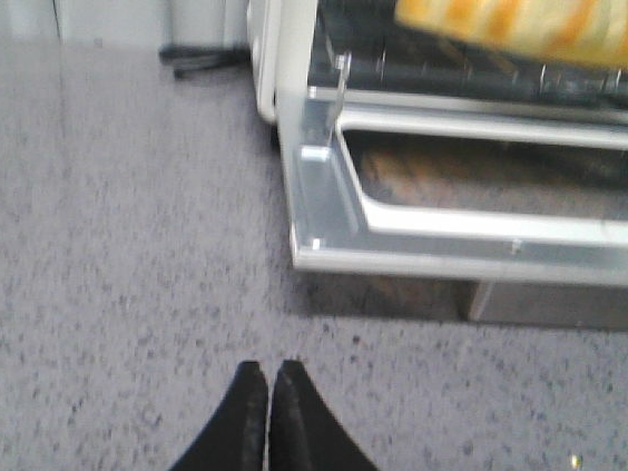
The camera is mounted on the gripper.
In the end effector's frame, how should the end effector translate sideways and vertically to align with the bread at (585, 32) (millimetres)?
Right by 164 mm; up by 74 mm
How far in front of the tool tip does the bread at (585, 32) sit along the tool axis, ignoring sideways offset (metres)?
0.206 m
